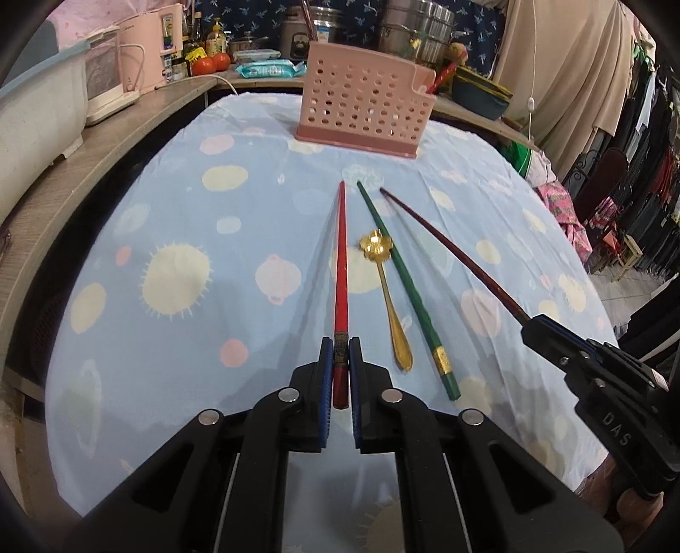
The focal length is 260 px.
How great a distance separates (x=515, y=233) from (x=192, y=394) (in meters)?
0.385

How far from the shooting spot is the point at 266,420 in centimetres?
6.3

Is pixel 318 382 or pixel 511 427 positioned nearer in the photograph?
pixel 318 382

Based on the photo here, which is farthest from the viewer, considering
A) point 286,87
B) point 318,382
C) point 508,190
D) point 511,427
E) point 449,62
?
point 449,62

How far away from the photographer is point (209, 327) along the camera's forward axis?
15.7 centimetres

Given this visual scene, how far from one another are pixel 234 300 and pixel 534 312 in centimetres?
28.0

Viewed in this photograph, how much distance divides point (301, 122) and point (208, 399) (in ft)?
1.120

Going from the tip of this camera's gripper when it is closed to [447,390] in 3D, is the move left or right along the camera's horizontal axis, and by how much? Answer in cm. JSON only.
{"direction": "right", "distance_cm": 7.4}

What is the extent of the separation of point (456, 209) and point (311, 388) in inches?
11.14

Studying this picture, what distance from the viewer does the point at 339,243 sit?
0.206 meters

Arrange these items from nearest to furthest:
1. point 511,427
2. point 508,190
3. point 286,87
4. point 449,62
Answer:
point 511,427 → point 508,190 → point 286,87 → point 449,62

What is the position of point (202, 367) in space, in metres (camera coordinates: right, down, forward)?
(-0.087, 0.057, 0.141)

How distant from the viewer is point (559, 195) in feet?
2.518

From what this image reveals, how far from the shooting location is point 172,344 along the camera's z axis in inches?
5.67

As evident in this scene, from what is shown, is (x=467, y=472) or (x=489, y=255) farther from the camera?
(x=489, y=255)

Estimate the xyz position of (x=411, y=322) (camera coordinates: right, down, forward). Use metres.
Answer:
(0.053, 0.034, 0.188)

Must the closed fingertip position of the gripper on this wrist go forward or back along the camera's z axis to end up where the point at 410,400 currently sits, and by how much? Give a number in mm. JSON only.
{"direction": "back", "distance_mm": 58}

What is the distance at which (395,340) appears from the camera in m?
0.175

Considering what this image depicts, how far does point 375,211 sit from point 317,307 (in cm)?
12.4

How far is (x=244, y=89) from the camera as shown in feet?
1.749

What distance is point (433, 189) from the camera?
30.6 centimetres

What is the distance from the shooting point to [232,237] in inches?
8.13

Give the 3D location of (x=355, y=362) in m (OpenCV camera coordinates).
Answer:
(0.006, 0.034, 0.100)

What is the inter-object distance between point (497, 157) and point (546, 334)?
1.799 feet

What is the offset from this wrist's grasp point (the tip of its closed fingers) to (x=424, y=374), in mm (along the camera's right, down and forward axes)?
(58, 33, 33)

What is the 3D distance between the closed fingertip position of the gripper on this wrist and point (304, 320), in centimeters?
5.1

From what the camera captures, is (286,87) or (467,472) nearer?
(467,472)
